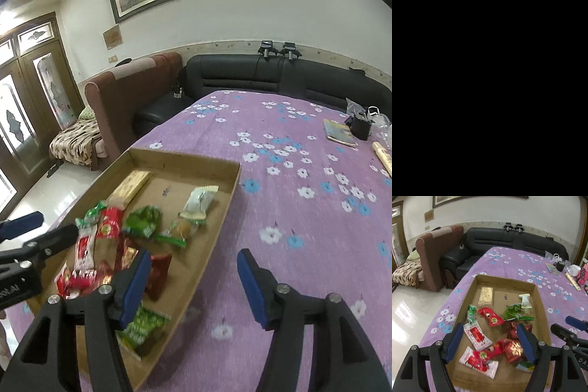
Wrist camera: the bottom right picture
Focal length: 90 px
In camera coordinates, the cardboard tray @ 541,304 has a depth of 22.9 cm.
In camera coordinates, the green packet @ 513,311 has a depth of 21.1 cm.
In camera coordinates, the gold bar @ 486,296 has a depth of 25.7 cm.
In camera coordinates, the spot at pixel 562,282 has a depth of 38.2 cm.
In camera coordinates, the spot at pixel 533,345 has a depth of 6.8 cm.
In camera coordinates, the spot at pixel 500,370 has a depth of 13.6 cm.
